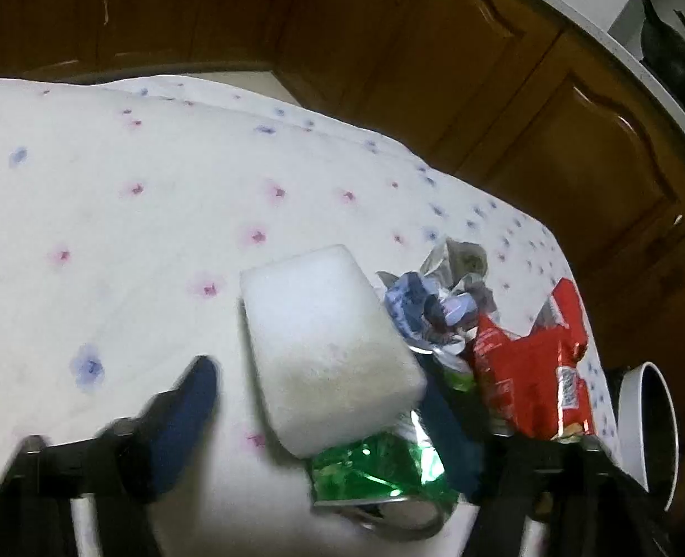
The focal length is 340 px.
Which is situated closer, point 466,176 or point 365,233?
point 365,233

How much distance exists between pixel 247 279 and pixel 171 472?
87 millimetres

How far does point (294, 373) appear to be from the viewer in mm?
108

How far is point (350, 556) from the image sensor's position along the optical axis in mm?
115

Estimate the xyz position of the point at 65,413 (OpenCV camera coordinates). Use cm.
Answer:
(-11.0, 5.6, 9.7)

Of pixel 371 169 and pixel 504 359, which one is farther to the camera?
pixel 371 169

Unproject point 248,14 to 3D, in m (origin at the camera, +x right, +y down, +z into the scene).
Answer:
(-0.316, -0.951, 0.935)

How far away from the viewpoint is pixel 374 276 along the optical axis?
20.2 cm

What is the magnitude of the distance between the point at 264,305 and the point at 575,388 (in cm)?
12.7

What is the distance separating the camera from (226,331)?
0.148 meters

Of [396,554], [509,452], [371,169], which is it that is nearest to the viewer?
[509,452]

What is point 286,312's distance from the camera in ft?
0.411

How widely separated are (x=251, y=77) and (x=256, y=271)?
52.90 inches

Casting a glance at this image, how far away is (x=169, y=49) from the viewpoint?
0.889 metres

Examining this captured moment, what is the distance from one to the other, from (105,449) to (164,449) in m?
0.016

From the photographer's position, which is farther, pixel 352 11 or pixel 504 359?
pixel 352 11

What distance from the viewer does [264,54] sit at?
3.751 ft

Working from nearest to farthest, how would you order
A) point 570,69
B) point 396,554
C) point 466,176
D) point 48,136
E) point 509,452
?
point 509,452, point 396,554, point 48,136, point 570,69, point 466,176

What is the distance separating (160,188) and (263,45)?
4.200 feet

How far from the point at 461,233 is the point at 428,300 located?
0.121m

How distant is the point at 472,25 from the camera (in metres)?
0.597

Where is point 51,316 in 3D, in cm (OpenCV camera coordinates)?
(-12.8, 1.8, 11.2)

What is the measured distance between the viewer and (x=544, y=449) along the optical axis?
2.72 inches
